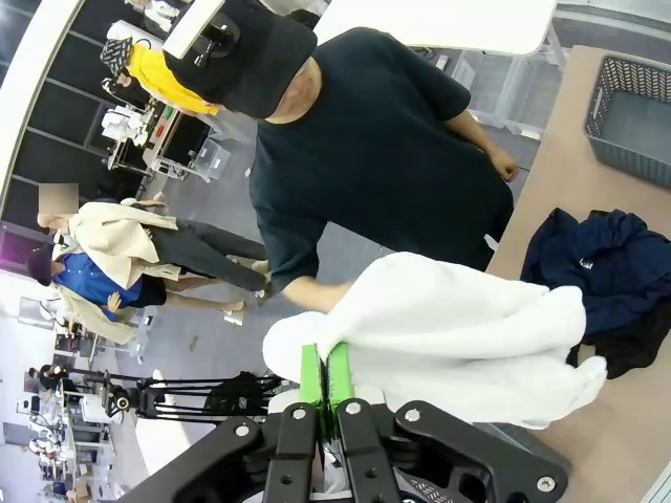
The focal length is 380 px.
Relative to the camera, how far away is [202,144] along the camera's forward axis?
13.726 feet

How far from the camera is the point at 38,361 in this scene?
548.5 cm

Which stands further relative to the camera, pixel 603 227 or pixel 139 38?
pixel 139 38

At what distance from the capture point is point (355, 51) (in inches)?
23.81

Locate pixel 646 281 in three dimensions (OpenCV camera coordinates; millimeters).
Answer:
(523, 46, 479)

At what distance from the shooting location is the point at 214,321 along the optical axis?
3.252 metres

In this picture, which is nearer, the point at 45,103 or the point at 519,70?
the point at 519,70

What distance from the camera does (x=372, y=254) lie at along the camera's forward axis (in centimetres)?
221.1

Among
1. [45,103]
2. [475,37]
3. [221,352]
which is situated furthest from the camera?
[45,103]

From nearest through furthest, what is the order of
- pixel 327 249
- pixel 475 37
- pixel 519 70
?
pixel 475 37 < pixel 519 70 < pixel 327 249

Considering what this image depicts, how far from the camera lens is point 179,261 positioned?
2.160 meters

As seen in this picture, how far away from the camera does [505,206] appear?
990 millimetres

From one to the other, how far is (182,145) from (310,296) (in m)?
3.934

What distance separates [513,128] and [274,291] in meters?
1.934

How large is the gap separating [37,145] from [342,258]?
552.5 cm

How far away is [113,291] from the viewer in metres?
2.107

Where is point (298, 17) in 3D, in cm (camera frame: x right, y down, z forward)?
(-29.0, -190.4, 262.9)

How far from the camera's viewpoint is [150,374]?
4.064 m

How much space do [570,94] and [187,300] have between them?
2650mm

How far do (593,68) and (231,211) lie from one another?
319.7cm

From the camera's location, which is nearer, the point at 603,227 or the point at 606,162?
the point at 603,227

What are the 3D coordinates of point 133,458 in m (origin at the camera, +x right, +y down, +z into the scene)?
(-2.870, 2.927, 4.323)

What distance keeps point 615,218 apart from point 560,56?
0.963m
